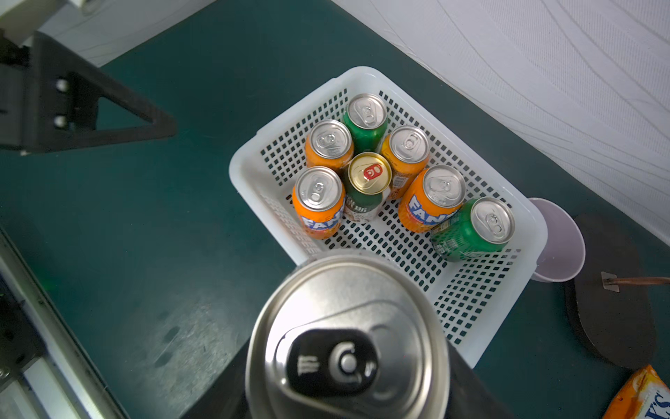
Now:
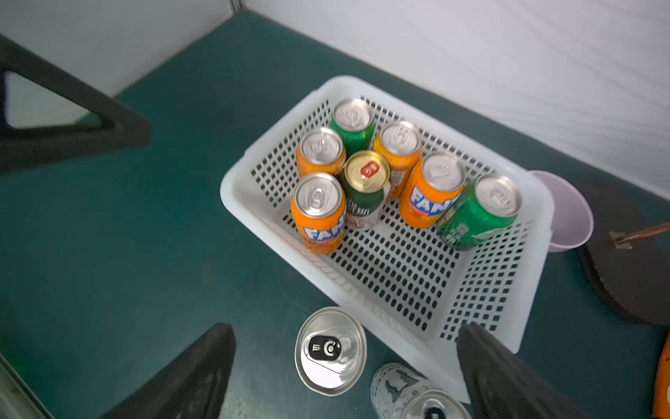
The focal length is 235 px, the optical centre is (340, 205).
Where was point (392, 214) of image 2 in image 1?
[390, 212]
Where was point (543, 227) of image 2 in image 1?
[531, 258]
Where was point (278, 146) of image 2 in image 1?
[290, 129]
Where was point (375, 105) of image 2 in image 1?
[392, 102]
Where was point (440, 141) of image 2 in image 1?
[449, 153]
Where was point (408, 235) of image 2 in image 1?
[402, 235]
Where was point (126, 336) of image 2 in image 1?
[135, 277]
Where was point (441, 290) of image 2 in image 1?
[422, 293]
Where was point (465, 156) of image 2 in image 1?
[471, 172]
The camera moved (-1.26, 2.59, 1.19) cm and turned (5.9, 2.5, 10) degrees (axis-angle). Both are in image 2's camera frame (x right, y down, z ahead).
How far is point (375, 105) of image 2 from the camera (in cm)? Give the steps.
Same point in image 1: (392, 102)
Lens distortion: small, but non-square pixels can throw off triangulation
Depth ≈ 36.9 cm
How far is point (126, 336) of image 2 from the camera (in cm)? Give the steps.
Same point in image 1: (135, 277)
Lens distortion: small, but non-square pixels can throw off triangulation
Depth ≈ 30.0 cm
